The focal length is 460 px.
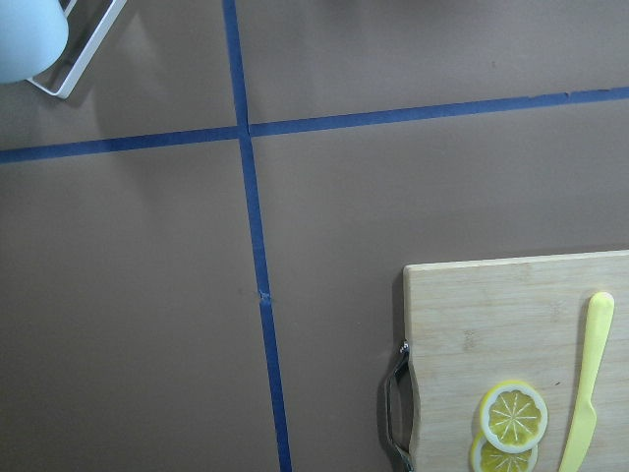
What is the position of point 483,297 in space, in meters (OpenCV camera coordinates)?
(0.136, 0.048, 0.371)

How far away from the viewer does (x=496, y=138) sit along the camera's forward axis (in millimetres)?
375

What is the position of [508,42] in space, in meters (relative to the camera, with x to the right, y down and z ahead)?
(0.156, -0.158, 0.367)

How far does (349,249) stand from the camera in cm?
37.6

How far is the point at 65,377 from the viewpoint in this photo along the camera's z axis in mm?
372

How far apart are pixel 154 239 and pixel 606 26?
406 mm

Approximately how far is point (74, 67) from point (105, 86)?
0.080 feet

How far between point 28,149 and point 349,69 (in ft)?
0.843

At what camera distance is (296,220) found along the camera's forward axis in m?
0.371

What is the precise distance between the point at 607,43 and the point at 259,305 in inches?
14.06

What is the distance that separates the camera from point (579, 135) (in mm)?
379

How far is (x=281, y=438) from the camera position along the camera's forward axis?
38.9 centimetres

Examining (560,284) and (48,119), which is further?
(560,284)

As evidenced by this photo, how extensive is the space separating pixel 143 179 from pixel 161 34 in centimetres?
11.1

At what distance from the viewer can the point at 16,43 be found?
246 mm

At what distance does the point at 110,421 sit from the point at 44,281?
0.127 m

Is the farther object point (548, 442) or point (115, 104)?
point (548, 442)

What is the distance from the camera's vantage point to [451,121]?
371 mm

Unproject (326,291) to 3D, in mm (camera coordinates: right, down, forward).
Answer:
(10, 44, 378)

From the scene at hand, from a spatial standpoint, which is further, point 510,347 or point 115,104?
point 510,347

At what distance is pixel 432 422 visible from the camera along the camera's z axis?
37.8 centimetres
